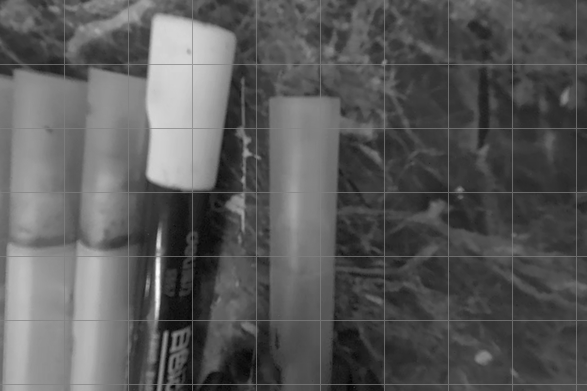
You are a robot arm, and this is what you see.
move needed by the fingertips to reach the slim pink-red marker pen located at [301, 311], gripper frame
The fingertips need to go 0.2 cm right, 3.0 cm up and 0.4 cm back.
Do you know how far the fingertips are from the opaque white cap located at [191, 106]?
I estimate 7.2 cm.
